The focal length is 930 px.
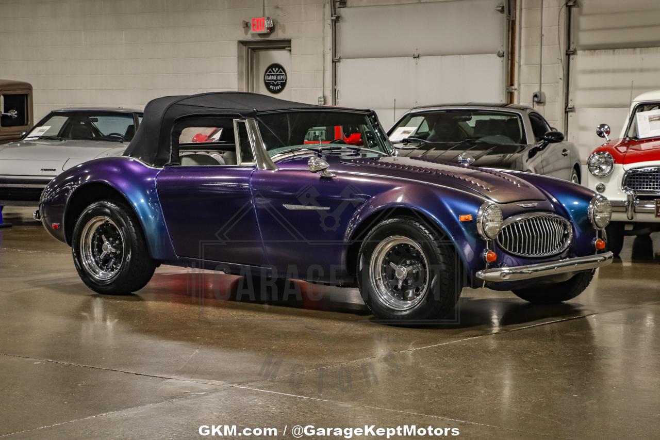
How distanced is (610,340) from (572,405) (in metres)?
1.53

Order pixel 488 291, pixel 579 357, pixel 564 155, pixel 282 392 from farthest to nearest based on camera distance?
pixel 564 155 > pixel 488 291 > pixel 579 357 > pixel 282 392

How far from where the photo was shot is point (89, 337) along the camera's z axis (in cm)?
562

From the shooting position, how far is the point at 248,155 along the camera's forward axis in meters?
6.54

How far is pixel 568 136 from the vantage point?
51.3ft

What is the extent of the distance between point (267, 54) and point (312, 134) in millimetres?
12219

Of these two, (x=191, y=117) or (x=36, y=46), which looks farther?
(x=36, y=46)

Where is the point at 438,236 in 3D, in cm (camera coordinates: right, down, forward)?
(66, 10, 568)

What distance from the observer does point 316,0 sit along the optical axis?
17.7 metres

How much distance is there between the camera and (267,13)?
717 inches

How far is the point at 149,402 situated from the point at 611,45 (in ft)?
41.9

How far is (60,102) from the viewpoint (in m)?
20.5

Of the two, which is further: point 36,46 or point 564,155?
point 36,46

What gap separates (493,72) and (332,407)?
1290 centimetres

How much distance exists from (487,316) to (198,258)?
2.09m

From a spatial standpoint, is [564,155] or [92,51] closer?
[564,155]

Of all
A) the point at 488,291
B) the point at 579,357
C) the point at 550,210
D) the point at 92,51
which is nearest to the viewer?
the point at 579,357

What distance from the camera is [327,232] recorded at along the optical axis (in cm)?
611

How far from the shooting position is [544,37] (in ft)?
51.5

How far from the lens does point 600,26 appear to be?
600 inches

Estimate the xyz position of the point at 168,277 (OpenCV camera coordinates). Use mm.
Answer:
(-1405, 497, 8062)

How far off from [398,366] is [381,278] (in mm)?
1159

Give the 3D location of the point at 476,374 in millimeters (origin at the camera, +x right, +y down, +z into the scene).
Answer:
(744, 785, 4723)
